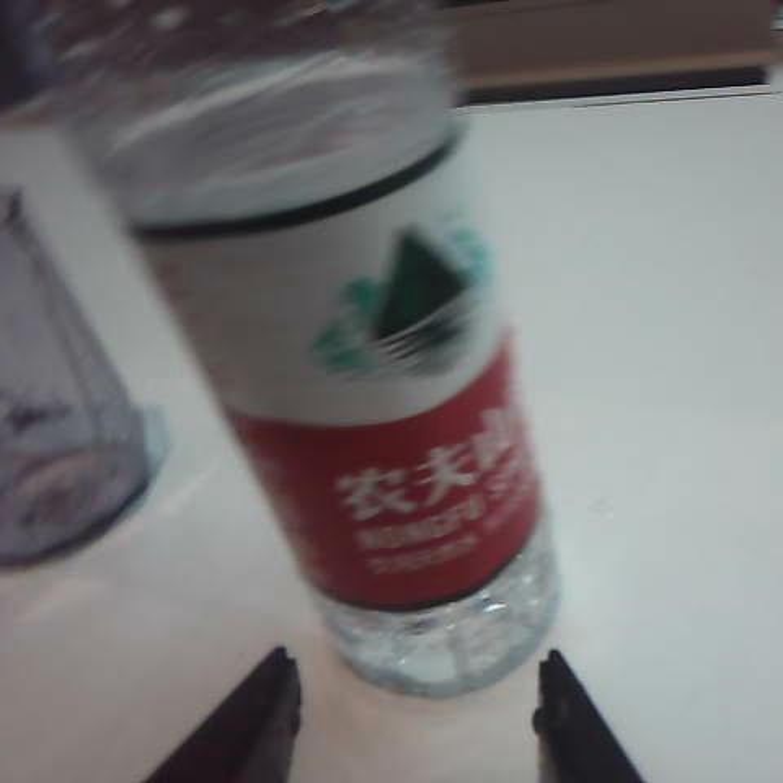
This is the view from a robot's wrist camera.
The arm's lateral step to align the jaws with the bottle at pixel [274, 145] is 2.2 cm left.
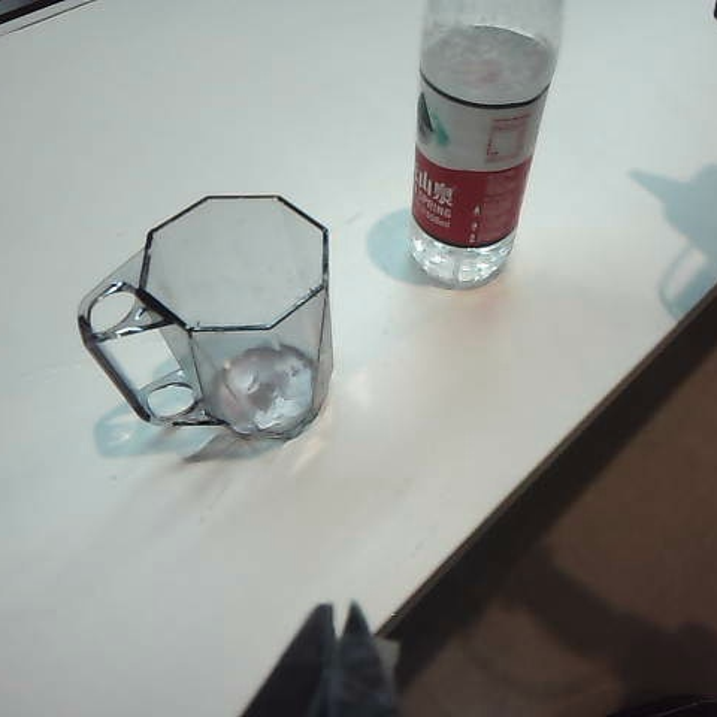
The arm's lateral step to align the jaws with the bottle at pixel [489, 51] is 4.5 cm right.
